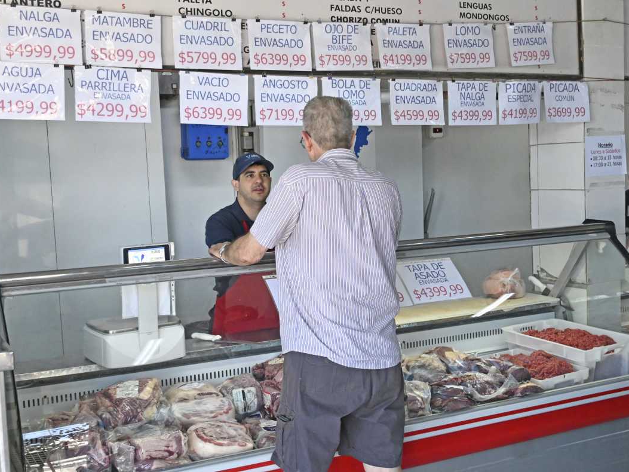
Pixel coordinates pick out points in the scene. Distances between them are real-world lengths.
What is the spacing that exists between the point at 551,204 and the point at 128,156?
3.04m

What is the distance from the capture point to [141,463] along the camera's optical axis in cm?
249

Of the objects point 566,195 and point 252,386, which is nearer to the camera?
point 252,386

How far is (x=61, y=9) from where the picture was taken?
324cm

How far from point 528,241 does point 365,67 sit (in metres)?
1.32

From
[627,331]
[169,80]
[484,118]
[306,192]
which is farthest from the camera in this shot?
[169,80]

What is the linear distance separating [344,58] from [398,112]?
0.45 metres

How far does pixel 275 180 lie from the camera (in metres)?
6.24

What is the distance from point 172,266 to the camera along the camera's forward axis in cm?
262

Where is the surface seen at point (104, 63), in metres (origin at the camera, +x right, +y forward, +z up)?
(-0.99, 3.36, 0.82)

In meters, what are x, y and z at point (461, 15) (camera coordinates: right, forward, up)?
(0.86, 4.11, 1.29)

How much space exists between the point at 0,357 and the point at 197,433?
2.81 ft

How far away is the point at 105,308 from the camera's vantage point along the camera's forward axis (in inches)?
104

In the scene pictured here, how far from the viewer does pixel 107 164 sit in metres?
5.20

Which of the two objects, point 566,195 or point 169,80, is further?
point 169,80

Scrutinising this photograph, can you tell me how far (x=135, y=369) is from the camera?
2.78m

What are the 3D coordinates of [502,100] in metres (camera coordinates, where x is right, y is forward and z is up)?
(1.14, 4.29, 0.83)

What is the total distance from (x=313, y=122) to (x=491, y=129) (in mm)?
5635

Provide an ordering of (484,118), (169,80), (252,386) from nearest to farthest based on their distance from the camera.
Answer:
(252,386)
(484,118)
(169,80)

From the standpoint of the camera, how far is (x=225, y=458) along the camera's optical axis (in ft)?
8.31

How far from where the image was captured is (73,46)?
3.27 meters

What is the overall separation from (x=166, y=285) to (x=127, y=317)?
19cm
